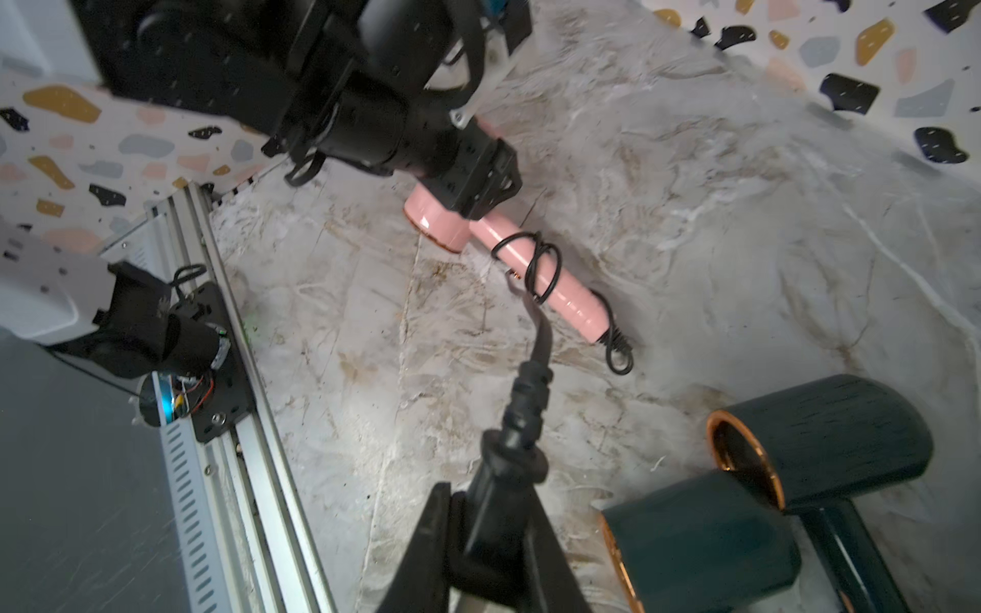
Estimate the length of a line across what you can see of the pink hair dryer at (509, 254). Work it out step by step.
Real size ≈ 24.8 cm
Edges: (416, 187), (626, 339)
Apparent size = √((626 − 416)² + (339 − 187)²) = 259 px
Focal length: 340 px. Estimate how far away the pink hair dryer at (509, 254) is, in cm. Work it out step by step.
Depth = focal length × real size ÷ apparent size = 340 × 24.8 ÷ 259 = 32.6 cm
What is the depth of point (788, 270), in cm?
34.3
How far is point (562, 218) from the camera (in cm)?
41.4
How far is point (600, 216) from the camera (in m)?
0.406
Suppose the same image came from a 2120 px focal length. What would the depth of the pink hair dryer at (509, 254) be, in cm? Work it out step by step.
Depth = focal length × real size ÷ apparent size = 2120 × 24.8 ÷ 259 = 203.0 cm
